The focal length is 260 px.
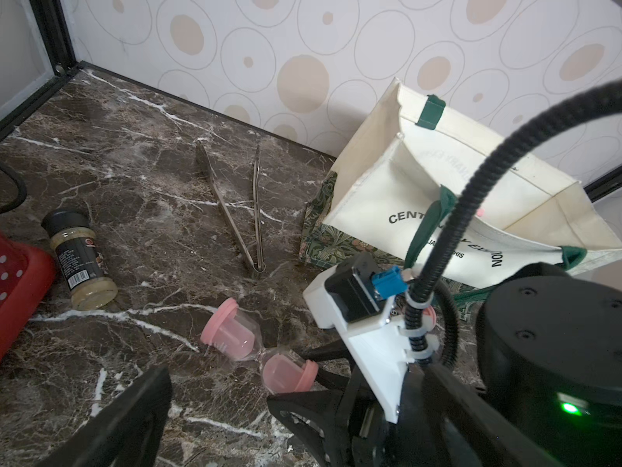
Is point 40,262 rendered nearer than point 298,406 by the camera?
No

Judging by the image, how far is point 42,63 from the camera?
1.436 feet

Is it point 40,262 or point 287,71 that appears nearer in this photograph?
point 40,262

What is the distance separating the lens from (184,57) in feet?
1.563

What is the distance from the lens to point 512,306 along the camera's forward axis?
13.0 centimetres

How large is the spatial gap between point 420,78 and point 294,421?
0.569m

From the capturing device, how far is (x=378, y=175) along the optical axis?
0.968 ft

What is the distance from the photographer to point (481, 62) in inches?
19.63

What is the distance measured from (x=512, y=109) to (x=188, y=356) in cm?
72.1

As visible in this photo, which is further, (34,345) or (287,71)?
(287,71)

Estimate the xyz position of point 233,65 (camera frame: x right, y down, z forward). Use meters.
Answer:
(-0.150, -0.301, 0.491)

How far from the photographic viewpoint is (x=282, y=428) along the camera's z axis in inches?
11.40

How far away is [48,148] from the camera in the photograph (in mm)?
339

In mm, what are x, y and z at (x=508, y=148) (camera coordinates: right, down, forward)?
(75, -30, 104)

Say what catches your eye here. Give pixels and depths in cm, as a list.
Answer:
- spice jar (81, 259): 25.7 cm

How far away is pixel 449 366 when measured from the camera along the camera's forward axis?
0.174 metres

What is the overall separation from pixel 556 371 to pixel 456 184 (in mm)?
408

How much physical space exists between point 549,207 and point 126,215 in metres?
0.607
